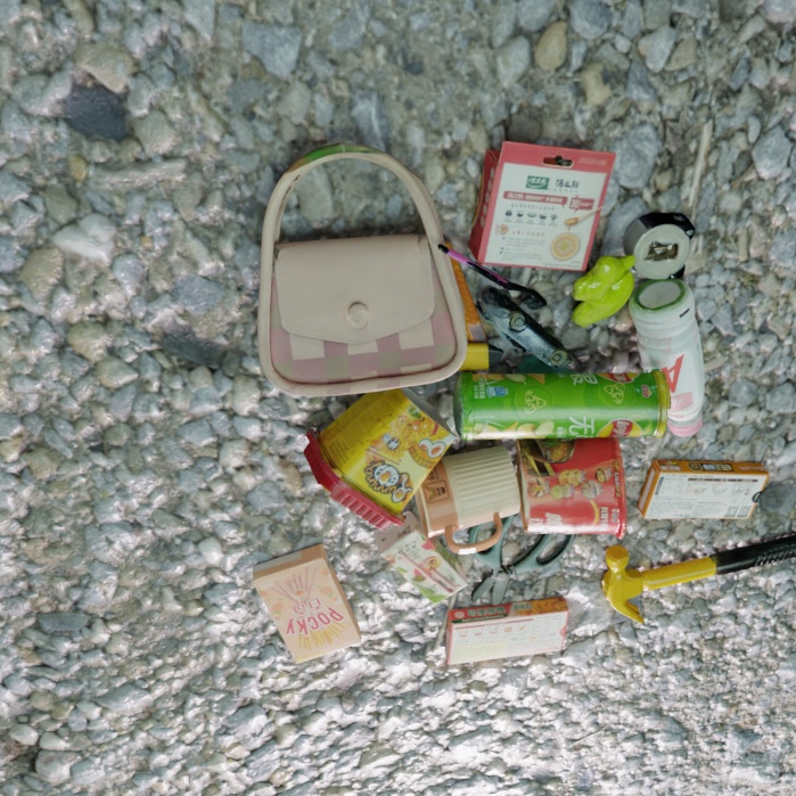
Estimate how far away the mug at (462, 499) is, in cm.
114.7
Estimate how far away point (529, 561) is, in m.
1.272
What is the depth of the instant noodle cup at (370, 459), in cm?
108.3
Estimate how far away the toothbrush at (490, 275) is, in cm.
101.3
